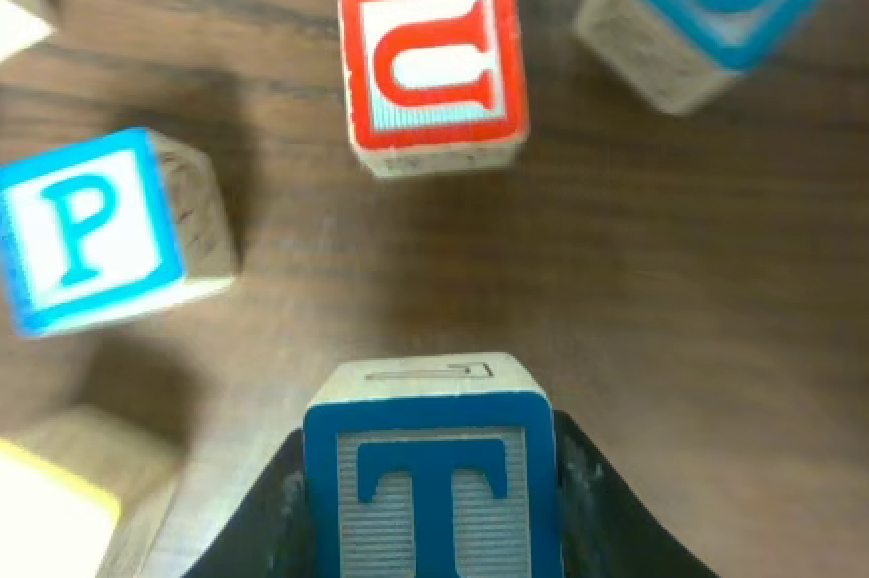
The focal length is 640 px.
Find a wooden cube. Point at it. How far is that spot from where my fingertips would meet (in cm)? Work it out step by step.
Where the fingertips would meet: at (411, 480), depth ≈ 9.5 cm
Wooden cube: at (109, 216), depth ≈ 11.3 cm
Forward = object depth − fingertip depth = 11.3 − 9.5 = 1.8 cm
Right of the fingertips ≈ -5.3 cm
Down from the fingertips ≈ -4.0 cm
Straight-line distance = √(forward² + right² + down²) = √(1.8² + (-5.3)² + (-4.0)²) = 6.9 cm
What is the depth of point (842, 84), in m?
0.136
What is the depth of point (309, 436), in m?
0.079
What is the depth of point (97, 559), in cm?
11.0
